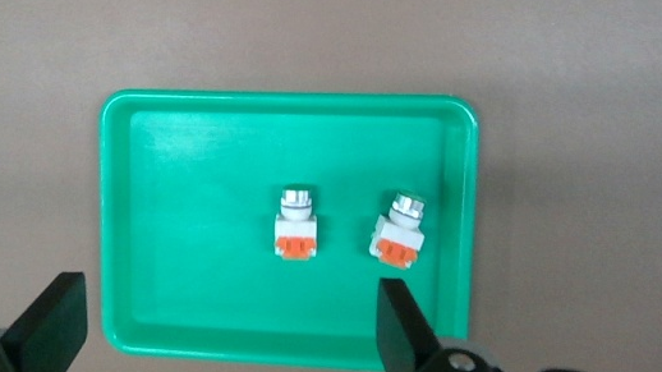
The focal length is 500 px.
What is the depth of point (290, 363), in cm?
45.9
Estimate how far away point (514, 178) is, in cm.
45.2
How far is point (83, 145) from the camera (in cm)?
48.1
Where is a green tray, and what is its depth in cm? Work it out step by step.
Position in the image: (198, 165)
Edges: (101, 228), (471, 233)
Span in pixels = √((471 - 101)² + (233 - 228)²) = 370 px
Real span ≈ 33.6 cm
Distance = focal length × real span / span in pixels = 500 × 33.6 / 370 = 45.4 cm
